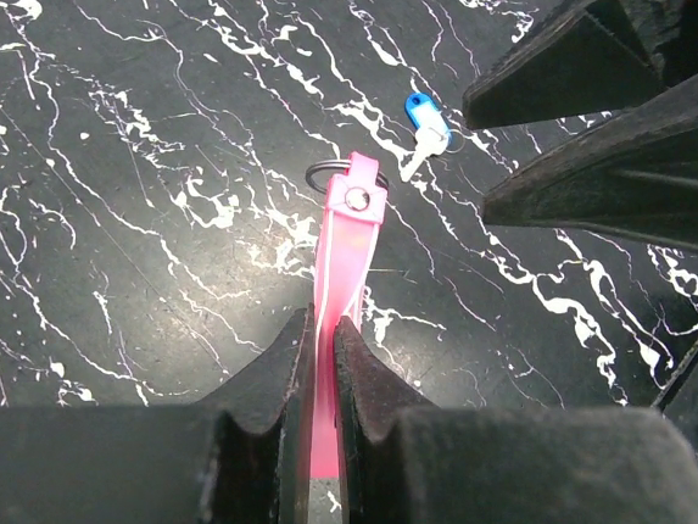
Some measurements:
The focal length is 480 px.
1. What is the distance between the camera and the spot at pixel (x=690, y=297), in millimetres? No need to be exact.
404
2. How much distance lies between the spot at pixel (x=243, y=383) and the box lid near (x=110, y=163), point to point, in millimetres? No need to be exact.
not in this picture
3. Give the pixel coordinates of the strap.
(x=346, y=256)
4. From the camera's point of view, which is nearer: the spot at pixel (x=250, y=63) or the counter near (x=95, y=233)?
counter near (x=95, y=233)
5. Please determine whether the spot at pixel (x=495, y=77) is closer to the camera than the spot at pixel (x=373, y=317).
yes
